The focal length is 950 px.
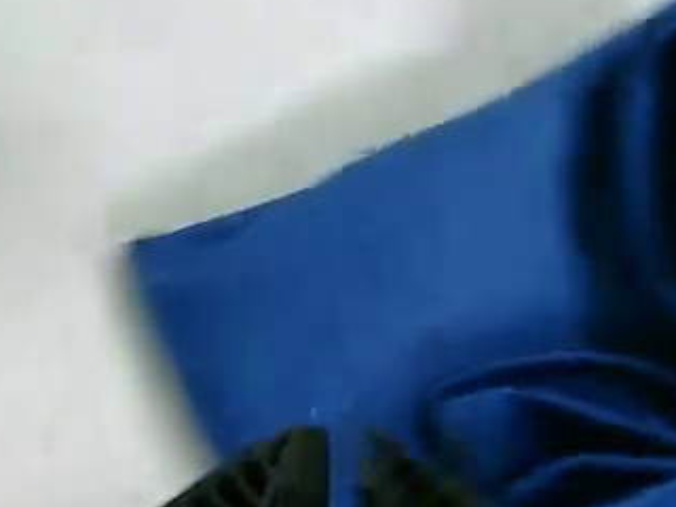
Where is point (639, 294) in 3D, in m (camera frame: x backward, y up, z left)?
(-0.201, -0.009, -0.064)

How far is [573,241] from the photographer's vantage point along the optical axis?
0.202 meters

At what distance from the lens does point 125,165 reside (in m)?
0.210

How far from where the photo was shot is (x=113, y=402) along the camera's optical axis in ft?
0.710

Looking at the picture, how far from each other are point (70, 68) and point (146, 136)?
21 mm

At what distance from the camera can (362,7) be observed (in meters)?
0.204

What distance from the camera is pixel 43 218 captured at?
0.212m

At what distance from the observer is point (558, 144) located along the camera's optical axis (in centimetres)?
20.1

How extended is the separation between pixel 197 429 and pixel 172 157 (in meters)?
0.061

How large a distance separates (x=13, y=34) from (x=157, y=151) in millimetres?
37

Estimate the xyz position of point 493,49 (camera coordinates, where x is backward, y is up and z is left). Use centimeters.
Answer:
(-20.5, 4.3, -3.3)

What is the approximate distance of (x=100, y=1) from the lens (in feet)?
0.675

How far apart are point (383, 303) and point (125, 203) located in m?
0.060

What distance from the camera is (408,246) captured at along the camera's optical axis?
0.200 m

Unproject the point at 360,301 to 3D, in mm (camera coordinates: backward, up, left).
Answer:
(-201, -10, -5)

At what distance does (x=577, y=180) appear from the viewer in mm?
201

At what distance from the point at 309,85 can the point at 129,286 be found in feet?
0.194

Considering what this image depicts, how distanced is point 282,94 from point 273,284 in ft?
0.134
